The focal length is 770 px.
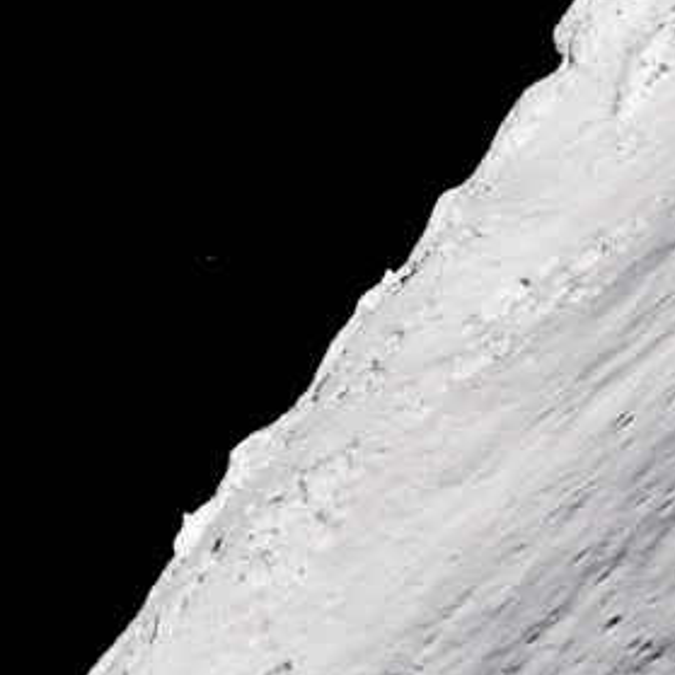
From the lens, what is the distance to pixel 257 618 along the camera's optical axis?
105 ft

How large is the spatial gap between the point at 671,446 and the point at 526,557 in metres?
4.68

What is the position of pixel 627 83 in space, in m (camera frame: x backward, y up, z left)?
(-47.57, 16.22, -18.49)

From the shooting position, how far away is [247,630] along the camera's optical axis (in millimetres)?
31982

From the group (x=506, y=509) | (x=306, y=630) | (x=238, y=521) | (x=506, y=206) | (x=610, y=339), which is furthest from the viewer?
(x=506, y=206)

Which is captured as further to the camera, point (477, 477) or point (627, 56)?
point (627, 56)

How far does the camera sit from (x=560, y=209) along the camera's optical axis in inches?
1700

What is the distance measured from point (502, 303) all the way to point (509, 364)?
225 inches

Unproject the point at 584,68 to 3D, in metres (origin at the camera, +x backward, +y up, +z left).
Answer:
(-61.59, 22.21, -20.39)

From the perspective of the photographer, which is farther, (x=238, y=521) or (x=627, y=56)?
(x=627, y=56)

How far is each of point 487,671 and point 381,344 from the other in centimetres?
2984

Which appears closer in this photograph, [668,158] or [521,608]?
[521,608]

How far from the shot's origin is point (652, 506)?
1486 centimetres

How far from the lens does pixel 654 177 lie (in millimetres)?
36339

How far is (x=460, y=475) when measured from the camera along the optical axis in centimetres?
2737

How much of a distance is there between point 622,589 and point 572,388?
39.8 ft

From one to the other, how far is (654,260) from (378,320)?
25.3 meters

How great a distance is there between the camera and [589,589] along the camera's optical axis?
14.8 m

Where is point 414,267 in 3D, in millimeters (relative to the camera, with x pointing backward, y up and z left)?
(-53941, 5125, -5558)

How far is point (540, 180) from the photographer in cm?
4953

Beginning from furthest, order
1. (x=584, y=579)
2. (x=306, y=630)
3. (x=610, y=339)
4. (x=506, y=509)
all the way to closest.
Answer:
1. (x=306, y=630)
2. (x=610, y=339)
3. (x=506, y=509)
4. (x=584, y=579)

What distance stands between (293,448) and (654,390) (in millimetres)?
28267

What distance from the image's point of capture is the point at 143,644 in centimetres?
4133
